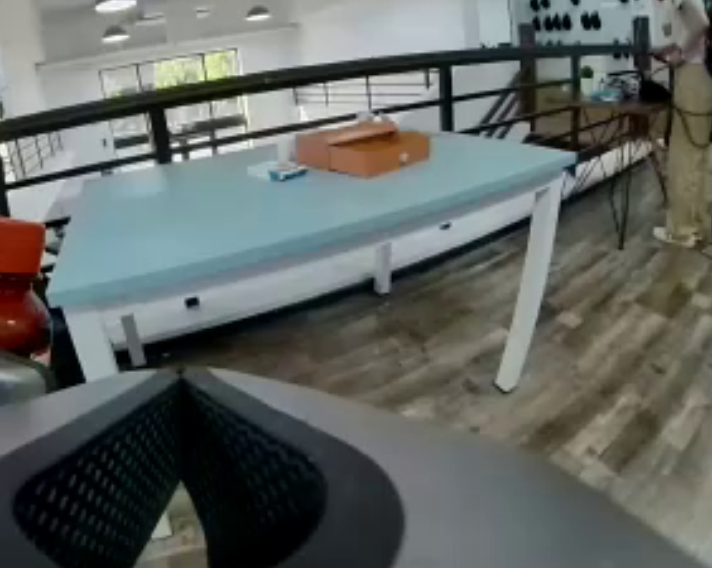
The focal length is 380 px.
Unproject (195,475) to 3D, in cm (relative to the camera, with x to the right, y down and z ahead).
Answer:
(-4.2, 5.8, 10.4)

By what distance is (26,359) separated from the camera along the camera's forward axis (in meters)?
0.09

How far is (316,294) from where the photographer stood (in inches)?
66.58

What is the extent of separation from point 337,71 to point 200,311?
3.608 ft

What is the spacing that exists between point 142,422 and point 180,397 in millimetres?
18

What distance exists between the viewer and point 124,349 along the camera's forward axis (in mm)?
1254

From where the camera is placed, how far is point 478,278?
6.340 ft

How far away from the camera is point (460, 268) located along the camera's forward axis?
6.614 ft

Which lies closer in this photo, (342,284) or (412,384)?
(412,384)

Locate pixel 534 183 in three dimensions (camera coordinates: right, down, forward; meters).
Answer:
(0.421, -0.211, 0.907)

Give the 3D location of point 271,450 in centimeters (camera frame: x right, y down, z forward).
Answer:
(-1.5, 3.5, 7.9)

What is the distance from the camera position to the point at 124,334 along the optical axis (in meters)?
1.23

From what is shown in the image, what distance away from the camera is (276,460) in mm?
78

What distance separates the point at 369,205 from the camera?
0.69 meters

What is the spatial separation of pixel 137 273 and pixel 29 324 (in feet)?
1.39

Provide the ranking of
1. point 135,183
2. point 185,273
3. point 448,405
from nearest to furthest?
point 185,273, point 135,183, point 448,405

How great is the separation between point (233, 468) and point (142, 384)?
0.03m

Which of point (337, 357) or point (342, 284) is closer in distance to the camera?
point (337, 357)

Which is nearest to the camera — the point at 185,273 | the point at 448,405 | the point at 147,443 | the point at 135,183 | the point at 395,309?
the point at 147,443

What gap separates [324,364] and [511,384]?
2.034 feet

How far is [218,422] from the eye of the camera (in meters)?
0.09

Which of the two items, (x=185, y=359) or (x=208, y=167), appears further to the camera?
(x=185, y=359)

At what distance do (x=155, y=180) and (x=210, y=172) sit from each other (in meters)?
0.15
